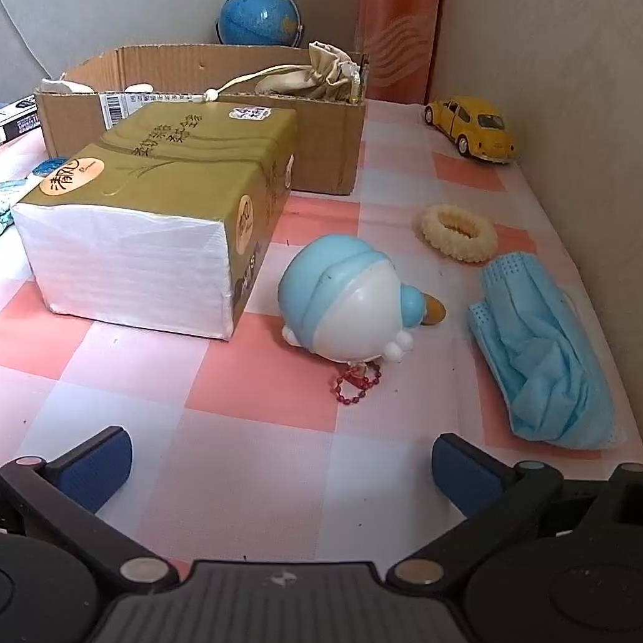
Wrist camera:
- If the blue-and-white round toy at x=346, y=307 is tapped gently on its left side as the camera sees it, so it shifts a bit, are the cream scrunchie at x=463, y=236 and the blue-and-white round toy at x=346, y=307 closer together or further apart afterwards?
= closer together
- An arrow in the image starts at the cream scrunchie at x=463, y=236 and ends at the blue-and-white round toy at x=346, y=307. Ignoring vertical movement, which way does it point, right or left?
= left
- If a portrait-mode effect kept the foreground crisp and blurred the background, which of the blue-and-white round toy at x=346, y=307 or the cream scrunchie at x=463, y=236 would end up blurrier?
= the cream scrunchie
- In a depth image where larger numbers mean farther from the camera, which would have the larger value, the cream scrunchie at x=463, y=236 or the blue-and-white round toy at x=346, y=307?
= the cream scrunchie
